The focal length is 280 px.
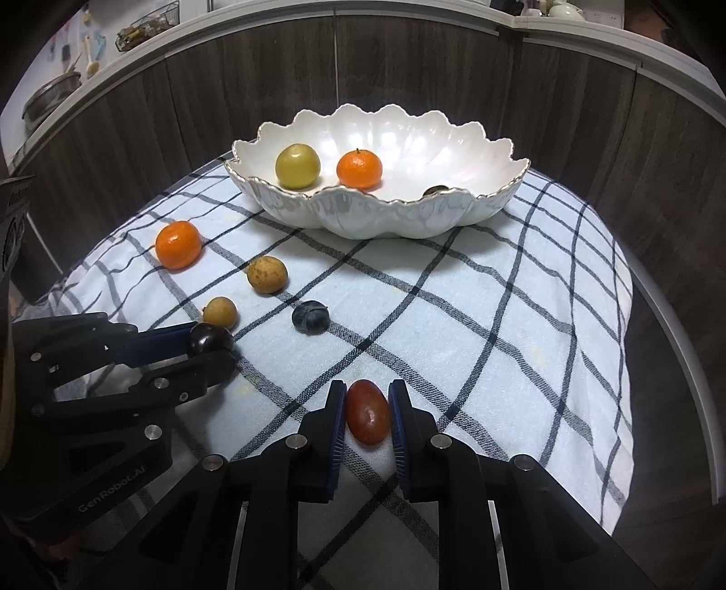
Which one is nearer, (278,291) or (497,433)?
(497,433)

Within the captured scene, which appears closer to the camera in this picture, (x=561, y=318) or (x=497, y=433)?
(x=497, y=433)

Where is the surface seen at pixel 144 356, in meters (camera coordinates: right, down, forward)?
(-0.119, 0.023, 0.113)

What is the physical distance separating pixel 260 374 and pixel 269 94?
0.632 meters

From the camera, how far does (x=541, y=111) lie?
41.1cm

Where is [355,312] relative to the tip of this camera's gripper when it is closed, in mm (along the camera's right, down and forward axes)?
(-8, -37, 45)

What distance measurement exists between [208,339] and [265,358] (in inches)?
1.42

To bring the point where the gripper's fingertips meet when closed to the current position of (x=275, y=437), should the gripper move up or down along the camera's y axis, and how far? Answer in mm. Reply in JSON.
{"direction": "down", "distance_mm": 25}

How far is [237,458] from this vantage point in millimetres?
115

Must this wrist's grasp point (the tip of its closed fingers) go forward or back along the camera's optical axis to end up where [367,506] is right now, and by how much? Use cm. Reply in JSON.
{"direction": "back", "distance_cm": 2.6}

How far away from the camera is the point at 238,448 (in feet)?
0.390

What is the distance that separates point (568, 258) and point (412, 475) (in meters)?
0.241

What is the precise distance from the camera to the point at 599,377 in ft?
0.426

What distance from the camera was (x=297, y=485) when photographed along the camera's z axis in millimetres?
64

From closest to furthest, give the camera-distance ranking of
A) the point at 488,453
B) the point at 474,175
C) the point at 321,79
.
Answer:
the point at 488,453 < the point at 474,175 < the point at 321,79

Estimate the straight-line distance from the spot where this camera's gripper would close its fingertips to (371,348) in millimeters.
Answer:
33

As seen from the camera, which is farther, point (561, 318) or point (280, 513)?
point (561, 318)

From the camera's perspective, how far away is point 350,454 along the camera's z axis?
0.392 feet

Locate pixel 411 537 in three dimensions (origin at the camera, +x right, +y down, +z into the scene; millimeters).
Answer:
(19, 98, 92)

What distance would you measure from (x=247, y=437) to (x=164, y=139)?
753mm

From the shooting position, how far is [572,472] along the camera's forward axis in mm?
97

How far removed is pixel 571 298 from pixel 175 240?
1.045ft

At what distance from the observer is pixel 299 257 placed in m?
0.209

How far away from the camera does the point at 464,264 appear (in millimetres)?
201

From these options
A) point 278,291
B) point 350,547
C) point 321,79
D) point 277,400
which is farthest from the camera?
point 321,79

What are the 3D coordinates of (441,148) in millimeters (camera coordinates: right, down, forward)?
(92, -205, 295)

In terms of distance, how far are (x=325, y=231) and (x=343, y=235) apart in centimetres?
5.0
